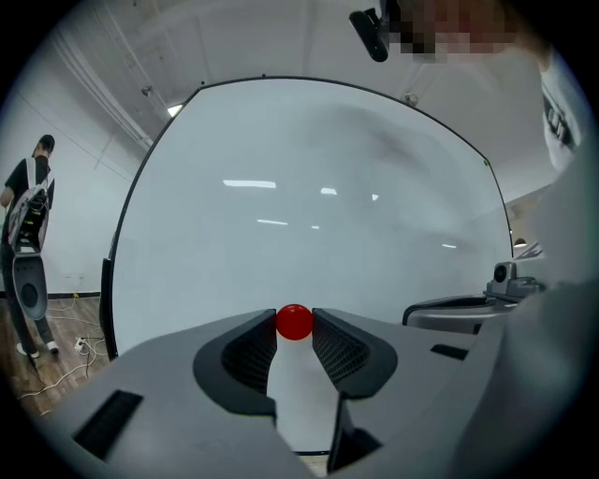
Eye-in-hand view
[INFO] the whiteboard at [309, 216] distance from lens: 200 millimetres.
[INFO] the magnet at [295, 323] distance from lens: 108 millimetres.
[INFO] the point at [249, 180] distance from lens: 201 millimetres.
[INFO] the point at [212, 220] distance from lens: 192 millimetres.
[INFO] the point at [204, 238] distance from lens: 190 millimetres.
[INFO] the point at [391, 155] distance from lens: 217 millimetres.
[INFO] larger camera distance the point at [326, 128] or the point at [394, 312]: The point at [326, 128].
